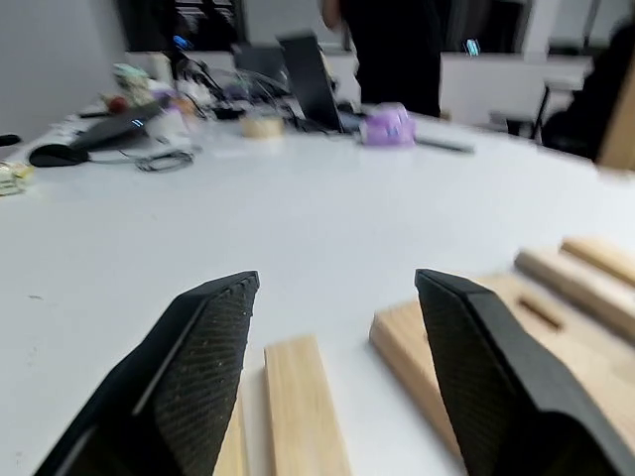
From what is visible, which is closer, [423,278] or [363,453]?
[423,278]

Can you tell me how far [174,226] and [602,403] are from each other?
16.35 inches

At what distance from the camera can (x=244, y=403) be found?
0.593 ft

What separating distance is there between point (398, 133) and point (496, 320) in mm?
716

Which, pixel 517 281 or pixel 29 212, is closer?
pixel 517 281

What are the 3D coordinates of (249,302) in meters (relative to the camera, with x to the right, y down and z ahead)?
(-0.025, 0.014, 0.096)

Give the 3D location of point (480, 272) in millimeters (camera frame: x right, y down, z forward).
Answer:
(151, 14, 300)

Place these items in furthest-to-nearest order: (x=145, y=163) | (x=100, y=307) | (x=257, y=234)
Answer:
(x=145, y=163) > (x=257, y=234) > (x=100, y=307)

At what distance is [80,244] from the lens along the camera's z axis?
330 mm

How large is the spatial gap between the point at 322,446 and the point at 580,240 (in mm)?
330

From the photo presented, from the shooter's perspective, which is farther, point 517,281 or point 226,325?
point 517,281

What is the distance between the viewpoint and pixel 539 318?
0.22m

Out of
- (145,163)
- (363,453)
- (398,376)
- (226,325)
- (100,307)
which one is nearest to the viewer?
(226,325)

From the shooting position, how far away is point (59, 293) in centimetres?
26.0

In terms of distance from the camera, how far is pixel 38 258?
305mm

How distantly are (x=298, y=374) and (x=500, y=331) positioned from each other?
137 millimetres

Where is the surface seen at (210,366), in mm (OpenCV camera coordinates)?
(-27, 25, 69)

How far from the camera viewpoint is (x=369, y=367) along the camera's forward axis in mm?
202

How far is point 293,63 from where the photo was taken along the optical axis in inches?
36.14

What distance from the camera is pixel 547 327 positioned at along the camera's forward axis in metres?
0.21

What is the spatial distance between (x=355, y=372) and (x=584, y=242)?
28.1 centimetres

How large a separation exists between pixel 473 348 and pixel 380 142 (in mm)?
716

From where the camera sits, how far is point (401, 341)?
0.19 metres
